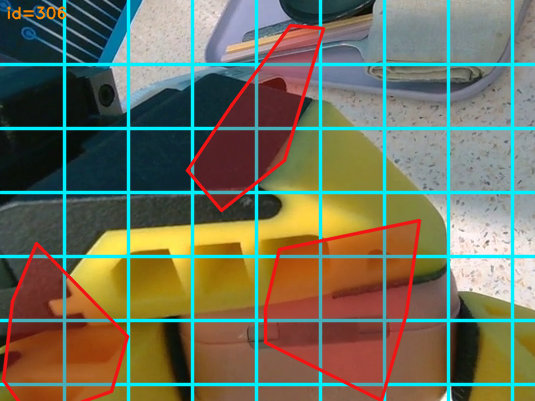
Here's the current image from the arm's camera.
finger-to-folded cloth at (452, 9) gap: 8.3 inches.
